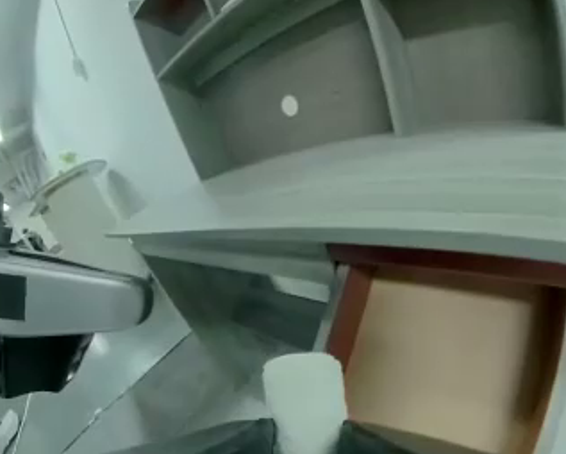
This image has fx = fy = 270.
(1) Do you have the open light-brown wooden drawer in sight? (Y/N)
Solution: Y
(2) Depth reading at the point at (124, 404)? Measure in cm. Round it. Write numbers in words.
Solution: Sixty-six centimetres
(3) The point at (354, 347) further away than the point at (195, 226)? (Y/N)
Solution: N
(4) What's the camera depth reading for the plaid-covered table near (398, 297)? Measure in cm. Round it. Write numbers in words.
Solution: No plaid-covered table in this image
